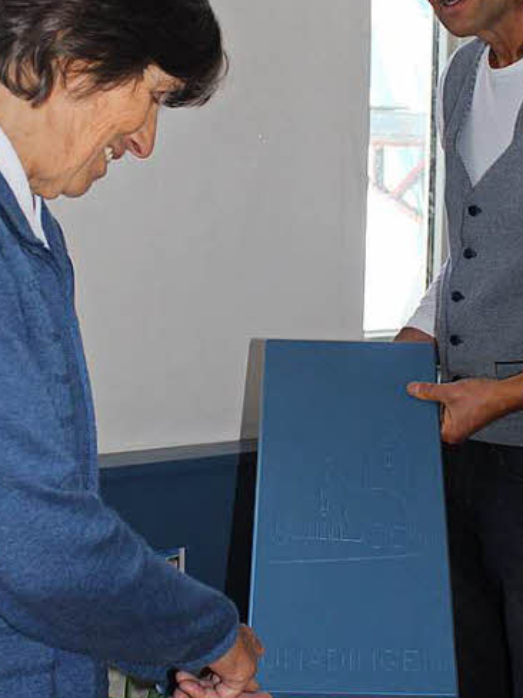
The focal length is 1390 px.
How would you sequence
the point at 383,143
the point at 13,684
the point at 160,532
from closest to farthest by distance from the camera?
the point at 13,684
the point at 160,532
the point at 383,143

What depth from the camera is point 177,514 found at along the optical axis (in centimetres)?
253

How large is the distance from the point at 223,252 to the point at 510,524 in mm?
833

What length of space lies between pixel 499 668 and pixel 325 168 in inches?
40.5

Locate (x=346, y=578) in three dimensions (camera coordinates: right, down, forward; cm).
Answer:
(11, 30, 182)

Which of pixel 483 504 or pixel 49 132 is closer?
pixel 49 132

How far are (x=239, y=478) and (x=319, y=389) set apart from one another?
600 mm

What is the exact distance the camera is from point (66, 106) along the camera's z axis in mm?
1293

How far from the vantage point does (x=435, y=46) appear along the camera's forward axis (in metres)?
3.45

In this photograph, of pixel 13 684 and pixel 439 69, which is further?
pixel 439 69

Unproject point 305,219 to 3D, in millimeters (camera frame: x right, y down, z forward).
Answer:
(86, -256, 2735)

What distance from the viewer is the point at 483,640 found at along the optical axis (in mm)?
2269

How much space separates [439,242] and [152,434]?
3.93 feet

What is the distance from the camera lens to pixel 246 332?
2.67 metres

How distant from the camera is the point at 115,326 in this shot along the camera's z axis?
250cm

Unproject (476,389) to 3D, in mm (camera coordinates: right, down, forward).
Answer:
(315, 59, 2030)

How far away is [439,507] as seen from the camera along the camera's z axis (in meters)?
1.93

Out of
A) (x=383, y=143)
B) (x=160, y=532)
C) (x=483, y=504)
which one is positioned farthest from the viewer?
(x=383, y=143)

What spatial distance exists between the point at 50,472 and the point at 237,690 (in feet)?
1.48

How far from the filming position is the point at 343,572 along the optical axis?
1.82 m

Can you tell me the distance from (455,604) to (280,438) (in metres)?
0.51

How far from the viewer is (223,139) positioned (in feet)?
8.56

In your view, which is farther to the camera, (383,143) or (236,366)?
(383,143)
